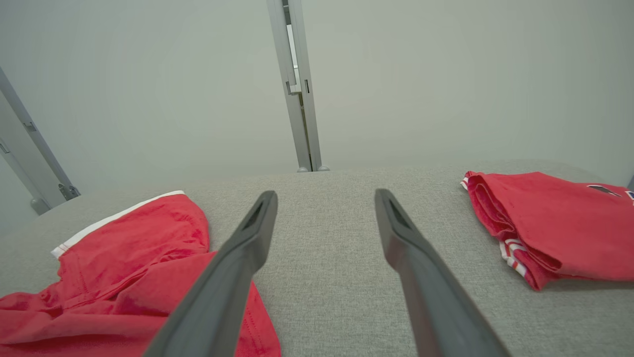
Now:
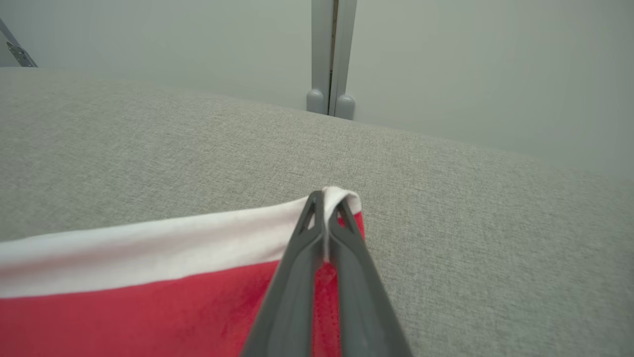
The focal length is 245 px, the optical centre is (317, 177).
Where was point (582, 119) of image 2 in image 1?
[470, 141]
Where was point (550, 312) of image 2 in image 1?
[414, 203]
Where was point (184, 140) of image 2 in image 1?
[248, 190]
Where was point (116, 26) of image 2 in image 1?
[158, 157]
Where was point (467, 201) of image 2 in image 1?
[381, 181]
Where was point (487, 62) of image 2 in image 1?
[398, 126]
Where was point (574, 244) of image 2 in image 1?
[428, 184]
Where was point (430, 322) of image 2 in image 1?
[366, 213]
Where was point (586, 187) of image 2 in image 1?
[441, 166]
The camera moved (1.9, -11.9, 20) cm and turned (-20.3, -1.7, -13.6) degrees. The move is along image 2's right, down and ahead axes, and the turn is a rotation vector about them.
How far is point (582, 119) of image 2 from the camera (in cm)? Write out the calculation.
Same point in image 1: (470, 141)
Lens distortion: too large to triangulate
Depth by eye ~ 41.2 cm
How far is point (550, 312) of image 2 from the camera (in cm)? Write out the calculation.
Same point in image 1: (414, 203)
Lens distortion: too large to triangulate
Depth by eye ~ 12.1 cm
